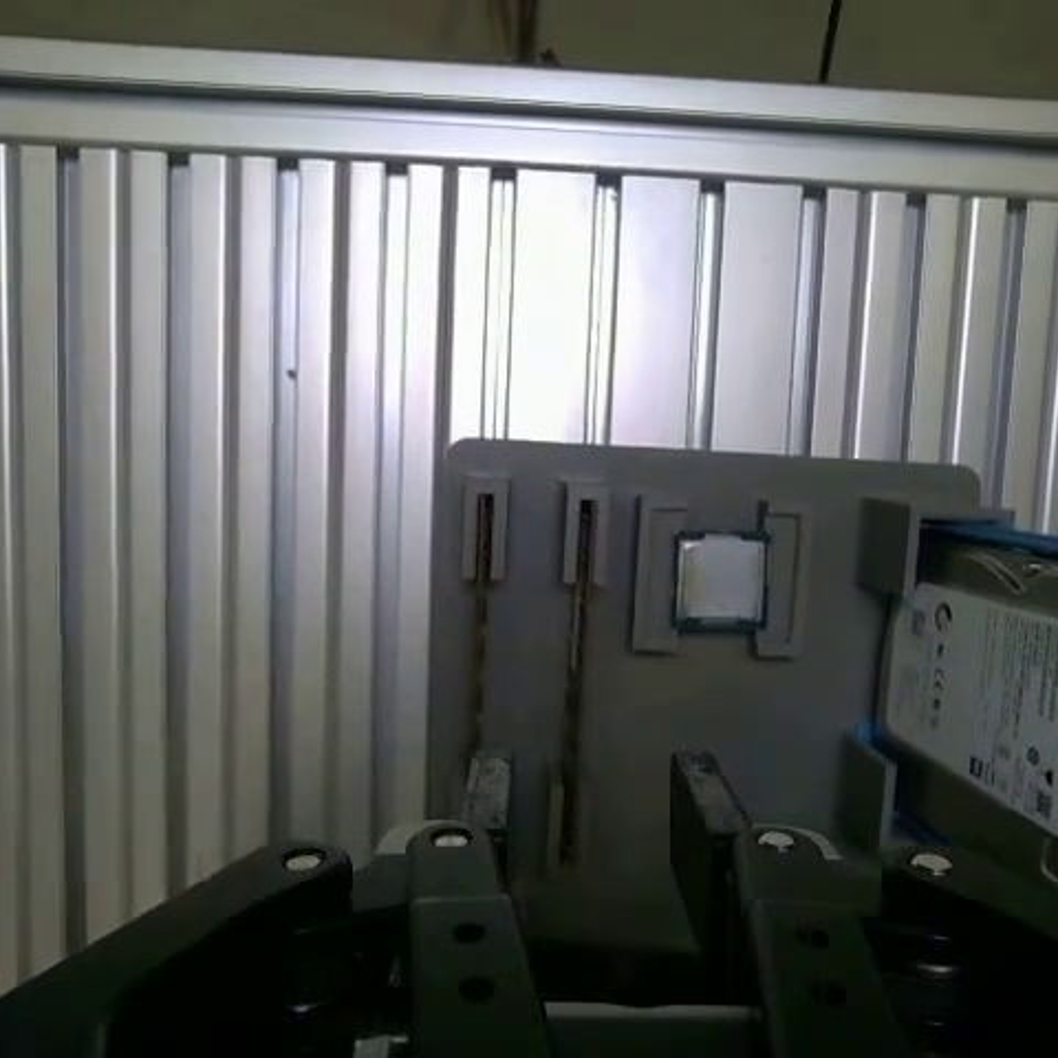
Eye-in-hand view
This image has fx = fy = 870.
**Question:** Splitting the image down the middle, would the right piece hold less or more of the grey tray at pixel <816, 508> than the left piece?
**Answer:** More.

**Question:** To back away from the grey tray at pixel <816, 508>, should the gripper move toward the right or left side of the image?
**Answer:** Left.

